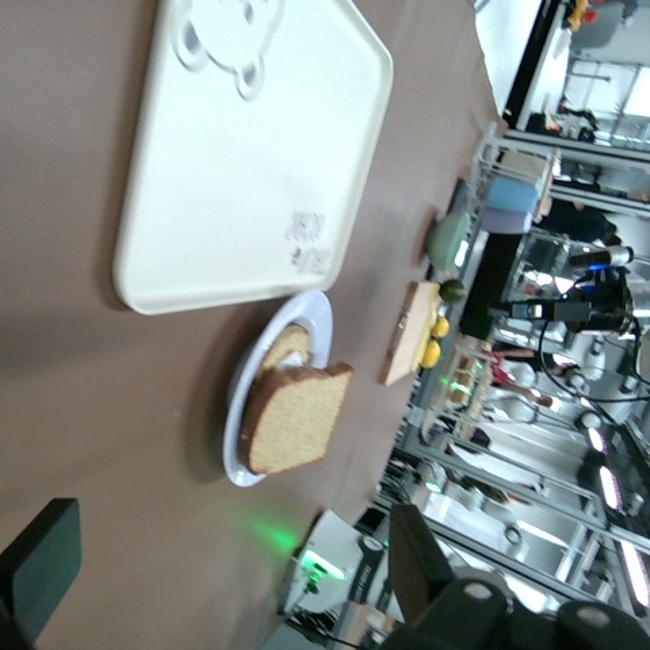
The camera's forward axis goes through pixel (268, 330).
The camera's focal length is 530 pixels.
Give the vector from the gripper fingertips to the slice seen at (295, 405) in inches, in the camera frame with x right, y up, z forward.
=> (1.5, -0.4, 13.7)
